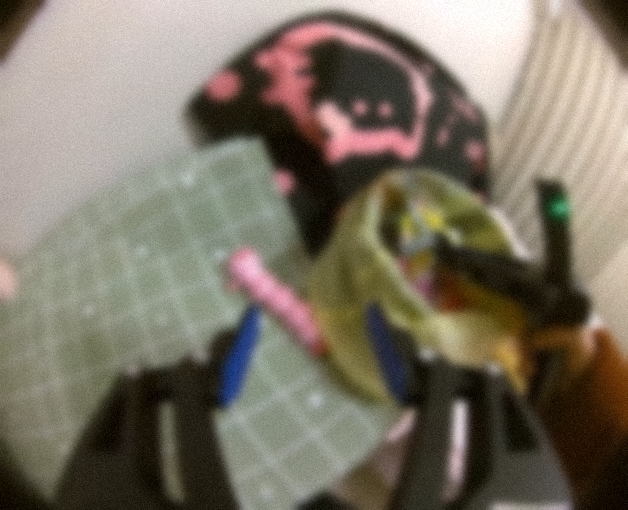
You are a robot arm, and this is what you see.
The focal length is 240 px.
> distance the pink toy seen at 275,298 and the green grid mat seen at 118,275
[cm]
20.1 cm
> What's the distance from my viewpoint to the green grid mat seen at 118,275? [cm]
22.4 cm
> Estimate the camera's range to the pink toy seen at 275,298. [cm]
24.7 cm
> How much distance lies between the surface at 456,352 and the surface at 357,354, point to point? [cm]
9.0 cm
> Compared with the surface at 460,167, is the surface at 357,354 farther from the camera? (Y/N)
N
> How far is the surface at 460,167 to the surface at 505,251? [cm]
47.2 cm
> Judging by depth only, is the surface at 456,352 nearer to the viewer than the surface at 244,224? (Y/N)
Y
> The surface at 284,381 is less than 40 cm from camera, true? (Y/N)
Y
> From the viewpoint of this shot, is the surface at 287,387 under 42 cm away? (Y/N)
Y
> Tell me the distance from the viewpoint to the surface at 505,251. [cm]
23.7 cm
